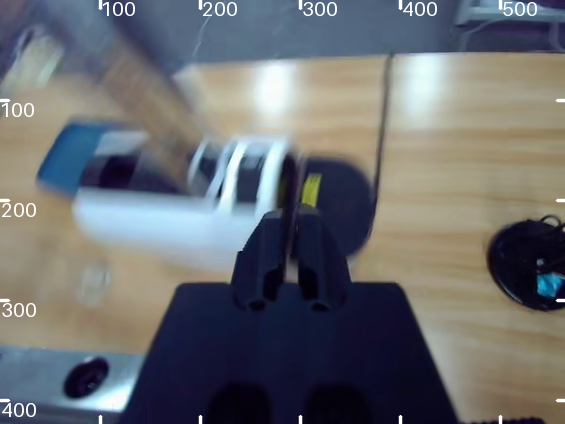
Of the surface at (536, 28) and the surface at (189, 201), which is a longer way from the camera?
The surface at (536, 28).
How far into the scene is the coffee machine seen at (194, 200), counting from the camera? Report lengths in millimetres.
202 millimetres.
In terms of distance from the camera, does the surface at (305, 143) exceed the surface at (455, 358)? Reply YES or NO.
YES.
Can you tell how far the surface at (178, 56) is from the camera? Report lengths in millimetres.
1796 millimetres.
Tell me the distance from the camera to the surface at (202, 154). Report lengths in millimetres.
202 millimetres.
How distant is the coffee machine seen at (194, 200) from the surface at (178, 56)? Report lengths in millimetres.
2073 millimetres.
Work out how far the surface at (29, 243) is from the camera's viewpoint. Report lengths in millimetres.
523 millimetres.
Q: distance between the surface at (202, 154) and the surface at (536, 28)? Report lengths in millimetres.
1965 millimetres.
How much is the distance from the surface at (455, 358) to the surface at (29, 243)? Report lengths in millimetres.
769 millimetres.
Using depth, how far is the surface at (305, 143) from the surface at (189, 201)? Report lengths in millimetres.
298 millimetres.
